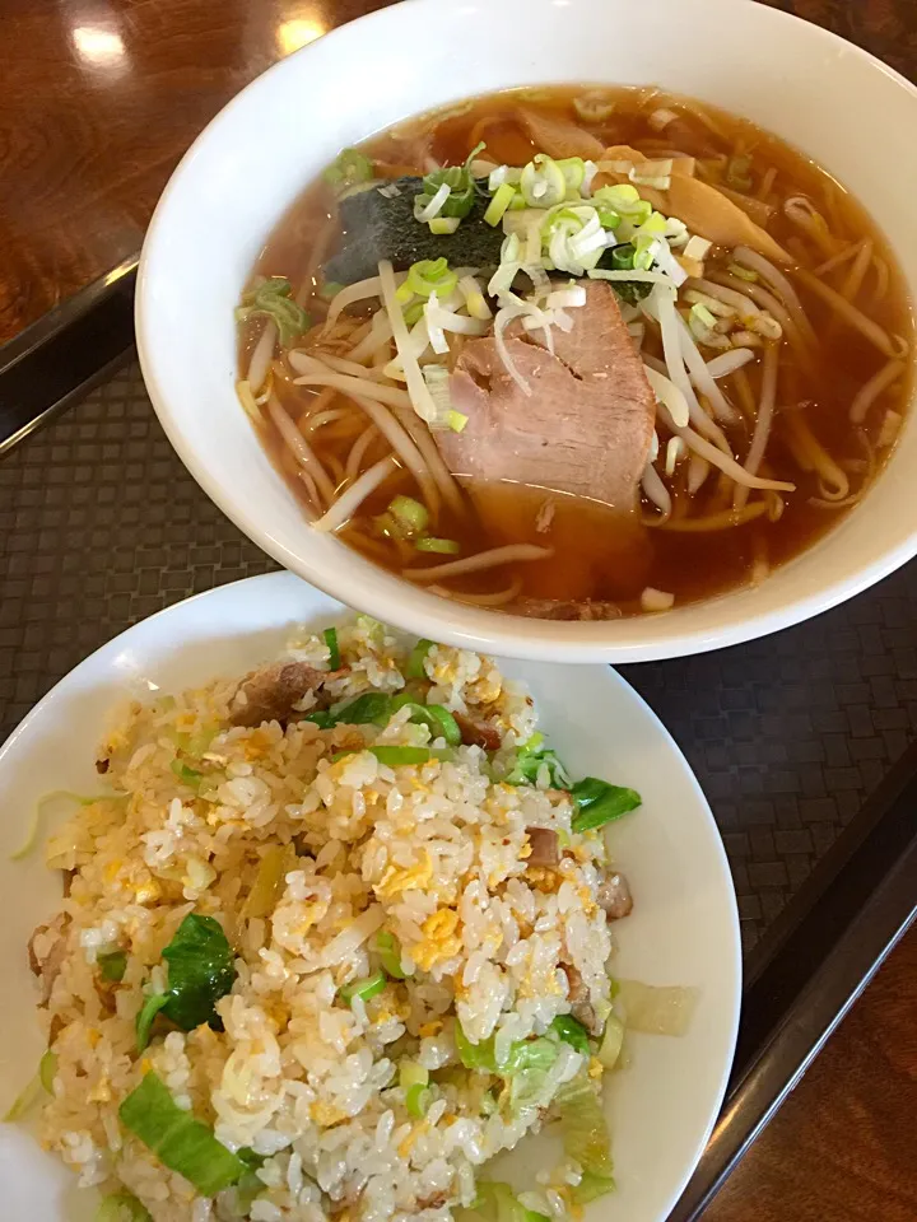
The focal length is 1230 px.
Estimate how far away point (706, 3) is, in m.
0.349
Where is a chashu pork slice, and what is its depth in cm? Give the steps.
Pixel: (557, 409)
Edge pixels: (437, 439), (648, 383)
Span in pixels = √((648 - 437)² + (439 - 383)²) = 218 px
Physical span ≈ 5.6 cm
Distance = focal length × physical span / span in pixels = 1230 × 5.6 / 218 = 31.6 cm
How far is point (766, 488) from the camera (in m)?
0.323
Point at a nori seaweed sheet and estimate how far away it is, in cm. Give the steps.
Pixel: (417, 238)
Edge pixels: (343, 225), (651, 287)
Span in pixels = √((651 - 343)² + (287 - 225)²) = 314 px
Physical span ≈ 8.7 cm
Distance = focal length × physical span / span in pixels = 1230 × 8.7 / 314 = 34.1 cm
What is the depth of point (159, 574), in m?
0.376
